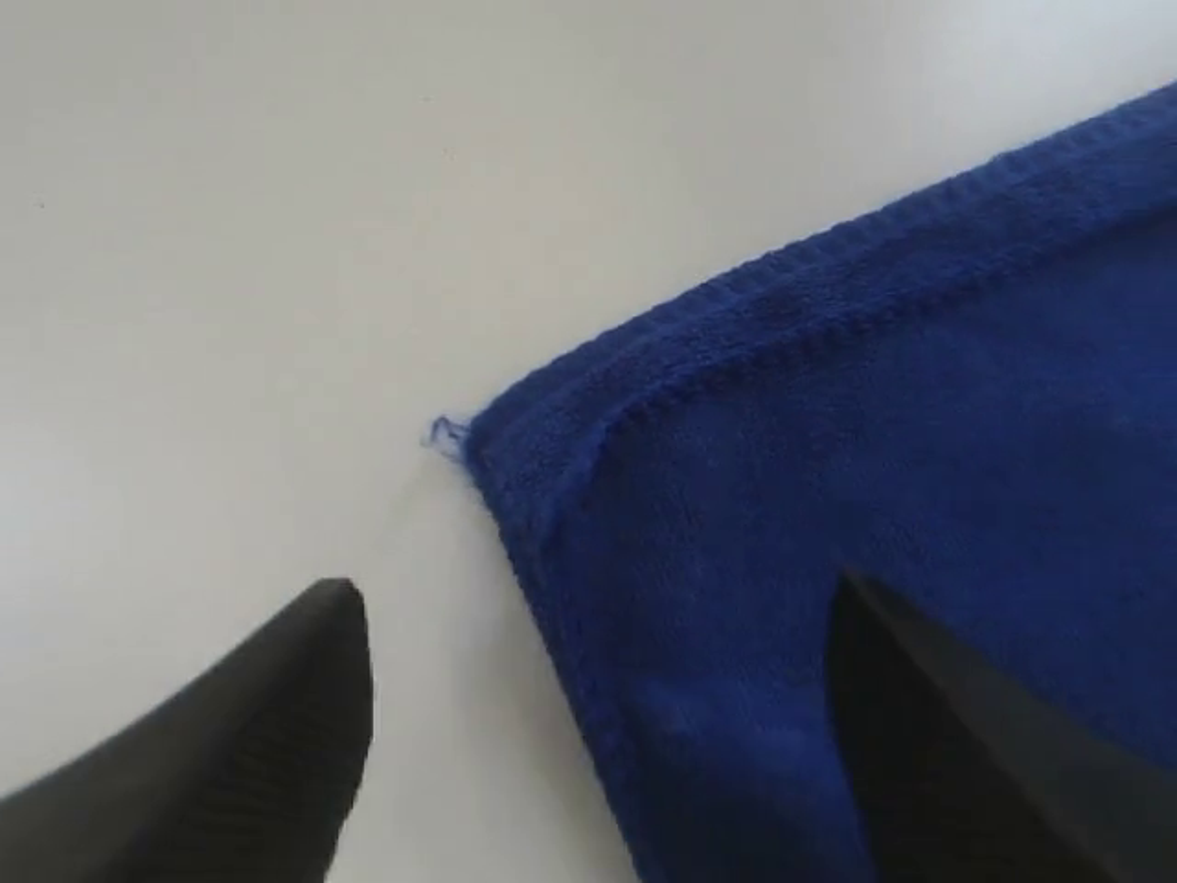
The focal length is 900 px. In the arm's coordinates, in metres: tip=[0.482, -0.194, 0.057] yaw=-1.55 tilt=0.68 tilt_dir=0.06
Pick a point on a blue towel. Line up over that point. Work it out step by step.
Blue towel: at (922, 396)
Going straight down, the gripper lands at: (600, 652)
Gap right in the image ≈ 0.055 m
Gap up in the image ≈ 0.043 m
Image right, in the arm's axes = (cos(yaw), sin(yaw)) = (cos(-1.55), sin(-1.55)) = (0.021, -1.000)
Image up, in the arm's axes = (-sin(yaw), cos(yaw)) = (1.000, 0.021)
Move = gap right × image right + gap up × image up = 0.055 × (0.021, -1.000) + 0.043 × (1.000, 0.021) = (0.044, -0.054) m
Goal = tip + move = (0.482, -0.194) + (0.044, -0.054) = (0.526, -0.248) m
Distance to move = √(0.044² + (-0.054)²) = 0.070 m
Lined up to begin with (within 0.02 m)? 0.070 ≥ 0.02, so no
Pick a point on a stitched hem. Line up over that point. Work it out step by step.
Stitched hem: at (892, 265)
Going straight down, the gripper lands at: (600, 652)
Gap right in the image ≈ 0.052 m
Gap up in the image ≈ 0.067 m
Image right, in the arm's axes = (cos(yaw), sin(yaw)) = (cos(-1.55), sin(-1.55)) = (0.021, -1.000)
Image up, in the arm's axes = (-sin(yaw), cos(yaw)) = (1.000, 0.021)
Move = gap right × image right + gap up × image up = 0.052 × (0.021, -1.000) + 0.067 × (1.000, 0.021) = (0.068, -0.051) m
Goal = tip + move = (0.482, -0.194) + (0.068, -0.051) = (0.550, -0.245) m
Distance to move = √(0.068² + (-0.051)²) = 0.085 m
Lined up to begin with (within 0.02 m)? 0.085 ≥ 0.02, so no
